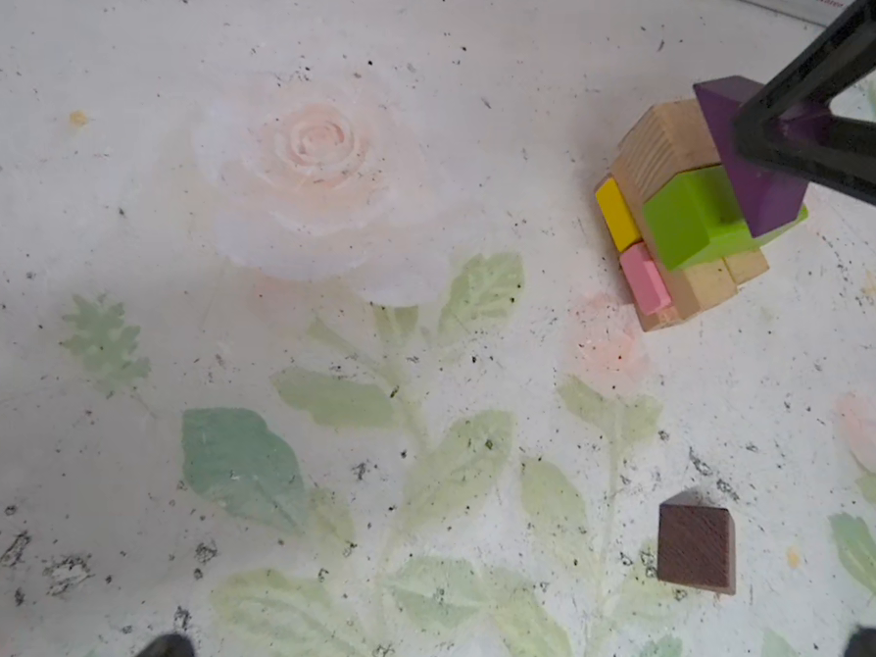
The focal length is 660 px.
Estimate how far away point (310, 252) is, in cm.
26.6
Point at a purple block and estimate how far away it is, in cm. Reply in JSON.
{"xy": [766, 190], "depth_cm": 24.0}
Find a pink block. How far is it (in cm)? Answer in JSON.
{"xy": [642, 273], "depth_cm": 29.8}
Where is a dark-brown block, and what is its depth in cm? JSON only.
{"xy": [695, 530], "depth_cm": 28.0}
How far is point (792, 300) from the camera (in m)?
0.369
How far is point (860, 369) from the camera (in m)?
0.372
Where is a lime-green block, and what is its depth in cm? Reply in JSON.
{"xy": [695, 219], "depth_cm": 25.9}
